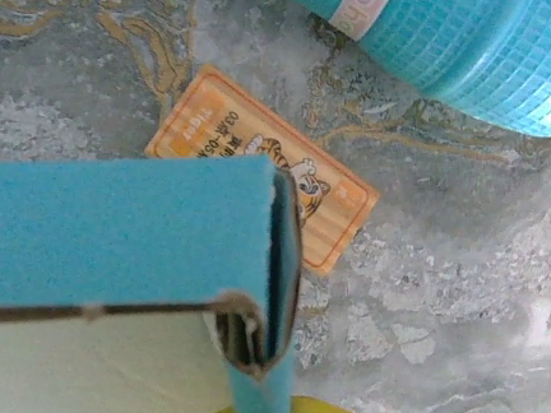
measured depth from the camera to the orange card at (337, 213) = 5.5 in.
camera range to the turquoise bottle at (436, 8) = 4.5 in.
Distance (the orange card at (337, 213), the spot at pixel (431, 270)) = 1.7 in.
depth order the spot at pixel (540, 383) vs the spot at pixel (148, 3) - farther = The spot at pixel (540, 383).
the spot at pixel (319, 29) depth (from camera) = 5.9 in.
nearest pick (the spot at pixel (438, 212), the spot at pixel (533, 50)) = The spot at pixel (533, 50).
